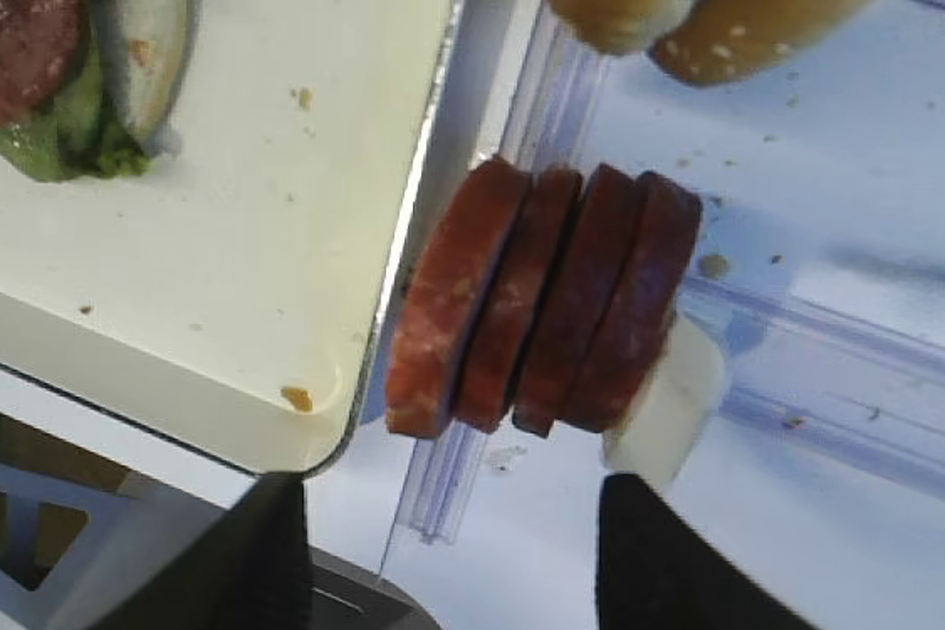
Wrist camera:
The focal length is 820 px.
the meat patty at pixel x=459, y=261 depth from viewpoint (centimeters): 16
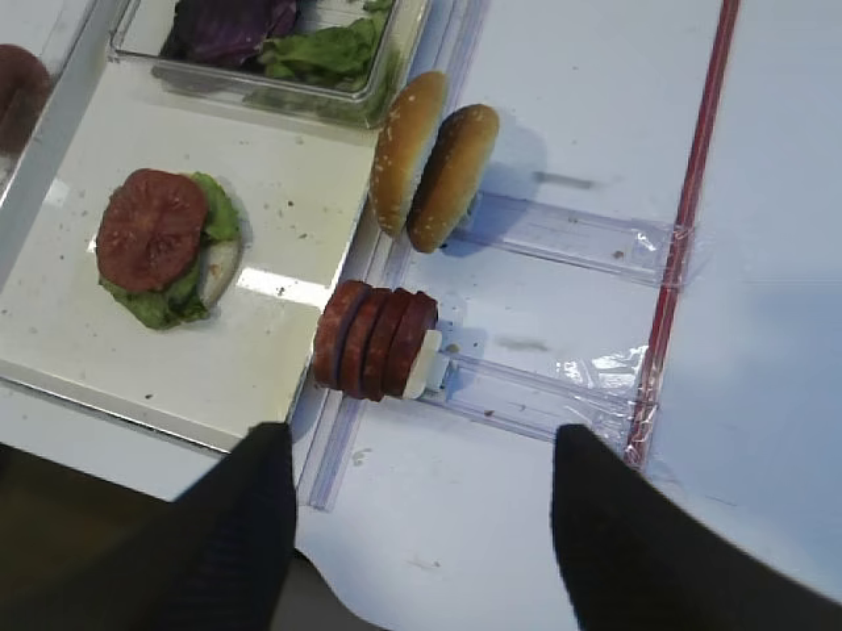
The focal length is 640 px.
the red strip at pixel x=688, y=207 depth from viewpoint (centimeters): 39
